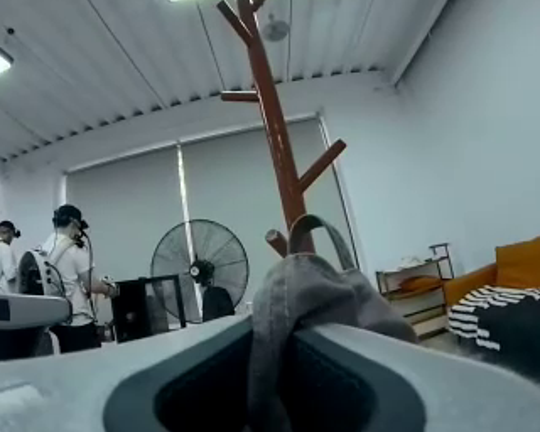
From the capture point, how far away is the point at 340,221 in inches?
105.56

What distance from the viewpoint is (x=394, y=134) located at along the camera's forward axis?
2.576m

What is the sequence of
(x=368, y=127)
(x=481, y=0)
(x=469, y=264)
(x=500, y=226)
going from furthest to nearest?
(x=368, y=127) → (x=469, y=264) → (x=500, y=226) → (x=481, y=0)

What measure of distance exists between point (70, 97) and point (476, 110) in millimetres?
3838

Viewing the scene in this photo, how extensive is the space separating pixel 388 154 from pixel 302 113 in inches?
41.97

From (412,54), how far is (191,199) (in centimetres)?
285.7

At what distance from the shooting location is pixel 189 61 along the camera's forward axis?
6.822 ft

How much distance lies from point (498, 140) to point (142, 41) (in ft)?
9.819

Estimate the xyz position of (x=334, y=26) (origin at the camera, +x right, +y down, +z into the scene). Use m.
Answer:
(0.585, -1.713, 1.910)

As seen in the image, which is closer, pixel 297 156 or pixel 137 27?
pixel 137 27

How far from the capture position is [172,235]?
6.566 ft

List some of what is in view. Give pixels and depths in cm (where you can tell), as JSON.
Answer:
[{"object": "grey cloth", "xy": [291, 323]}, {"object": "stand", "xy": [275, 129], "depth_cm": 36.8}]

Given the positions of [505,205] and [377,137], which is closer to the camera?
[505,205]

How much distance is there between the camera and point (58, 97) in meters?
2.010

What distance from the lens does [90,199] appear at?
114.27 inches

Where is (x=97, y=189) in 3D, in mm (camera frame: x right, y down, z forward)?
(-2217, -302, 2915)

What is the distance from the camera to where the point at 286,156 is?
0.360 metres

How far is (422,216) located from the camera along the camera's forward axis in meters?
2.408
